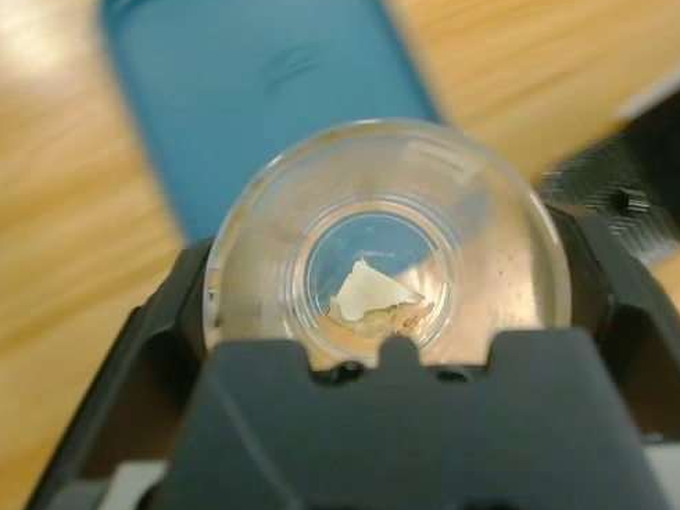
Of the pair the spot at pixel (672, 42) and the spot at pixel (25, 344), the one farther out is the spot at pixel (672, 42).
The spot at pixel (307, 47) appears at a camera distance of 26 centimetres.
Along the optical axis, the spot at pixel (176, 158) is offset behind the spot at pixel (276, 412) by 20 centimetres.
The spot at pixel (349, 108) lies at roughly 26 centimetres from the camera.
